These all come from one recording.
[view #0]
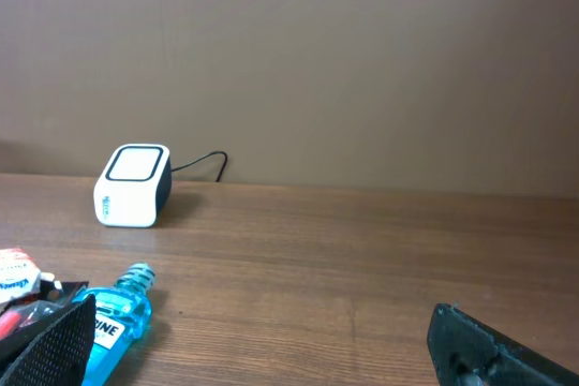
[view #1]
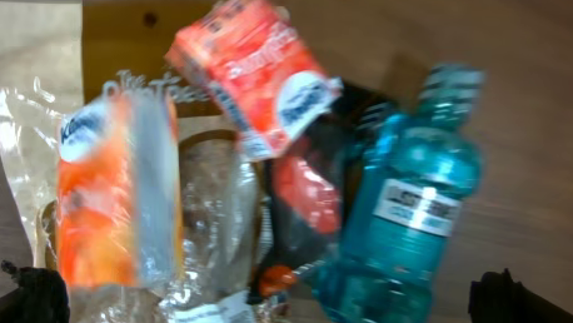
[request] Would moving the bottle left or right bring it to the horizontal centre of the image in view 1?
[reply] Left
